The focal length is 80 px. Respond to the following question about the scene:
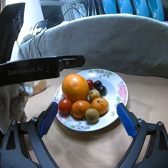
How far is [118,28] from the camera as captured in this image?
15.3cm

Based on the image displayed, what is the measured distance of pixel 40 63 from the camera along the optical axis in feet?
0.20

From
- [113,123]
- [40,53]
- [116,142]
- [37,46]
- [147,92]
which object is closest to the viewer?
[116,142]

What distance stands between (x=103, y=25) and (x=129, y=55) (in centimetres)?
11.0

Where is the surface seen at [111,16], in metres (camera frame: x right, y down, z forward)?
(0.068, -0.169, 0.138)

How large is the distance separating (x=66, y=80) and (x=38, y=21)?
0.66m

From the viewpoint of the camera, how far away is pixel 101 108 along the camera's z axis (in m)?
0.14

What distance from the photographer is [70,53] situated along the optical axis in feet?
0.90

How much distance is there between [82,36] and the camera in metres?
0.21

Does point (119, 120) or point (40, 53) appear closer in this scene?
point (119, 120)

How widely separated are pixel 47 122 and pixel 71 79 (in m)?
0.11

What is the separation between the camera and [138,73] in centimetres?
21.8

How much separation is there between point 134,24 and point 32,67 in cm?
22.4

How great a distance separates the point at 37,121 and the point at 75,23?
0.25m

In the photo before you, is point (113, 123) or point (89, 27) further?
point (89, 27)

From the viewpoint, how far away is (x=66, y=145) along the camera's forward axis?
0.13 meters

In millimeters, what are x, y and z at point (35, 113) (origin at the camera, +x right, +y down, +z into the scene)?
(-150, 91, 202)

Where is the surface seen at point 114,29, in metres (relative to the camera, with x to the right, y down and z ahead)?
(0.078, -0.139, 0.160)

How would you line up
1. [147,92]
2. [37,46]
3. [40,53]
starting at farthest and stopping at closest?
[40,53], [37,46], [147,92]

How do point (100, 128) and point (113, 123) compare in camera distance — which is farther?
point (113, 123)

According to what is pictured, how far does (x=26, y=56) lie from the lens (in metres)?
0.39

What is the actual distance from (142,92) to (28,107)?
1.177ft

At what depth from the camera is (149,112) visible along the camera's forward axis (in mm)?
128
